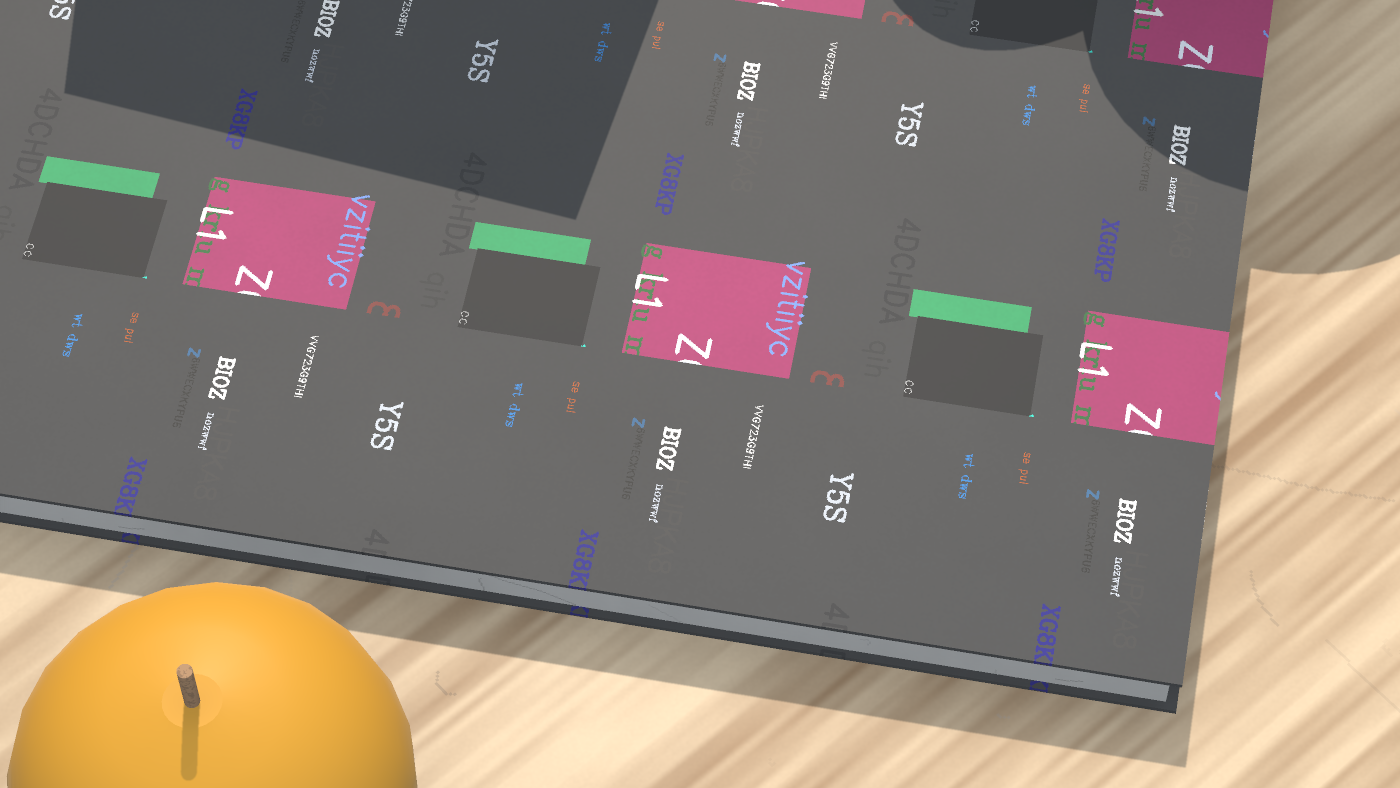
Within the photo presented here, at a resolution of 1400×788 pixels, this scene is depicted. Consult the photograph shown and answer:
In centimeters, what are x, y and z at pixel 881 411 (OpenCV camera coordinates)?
(3.2, 0.3, 67.6)

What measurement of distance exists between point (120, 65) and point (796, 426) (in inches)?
5.82

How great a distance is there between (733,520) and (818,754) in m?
0.044

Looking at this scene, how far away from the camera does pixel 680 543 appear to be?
0.662m

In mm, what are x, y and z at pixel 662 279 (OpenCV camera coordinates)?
(-7, -21, 690)

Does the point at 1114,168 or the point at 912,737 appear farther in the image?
the point at 1114,168

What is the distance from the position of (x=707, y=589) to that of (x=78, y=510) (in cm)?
11.2

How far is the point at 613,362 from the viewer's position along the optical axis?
681 millimetres

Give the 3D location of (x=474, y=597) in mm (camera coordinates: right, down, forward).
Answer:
(-39, 36, 668)

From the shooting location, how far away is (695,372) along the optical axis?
68.0cm

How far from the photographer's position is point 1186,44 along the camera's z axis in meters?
0.717

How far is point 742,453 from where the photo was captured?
67.2cm

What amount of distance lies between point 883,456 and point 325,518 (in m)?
0.098

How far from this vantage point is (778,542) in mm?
662

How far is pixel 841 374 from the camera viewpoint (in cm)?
68.0

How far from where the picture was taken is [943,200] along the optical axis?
699 millimetres

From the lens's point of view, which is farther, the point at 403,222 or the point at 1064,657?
the point at 403,222

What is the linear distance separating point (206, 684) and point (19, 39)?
0.576ft

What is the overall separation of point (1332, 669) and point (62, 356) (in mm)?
231

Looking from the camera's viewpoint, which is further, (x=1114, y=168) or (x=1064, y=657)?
(x=1114, y=168)

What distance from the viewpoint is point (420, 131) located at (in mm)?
707
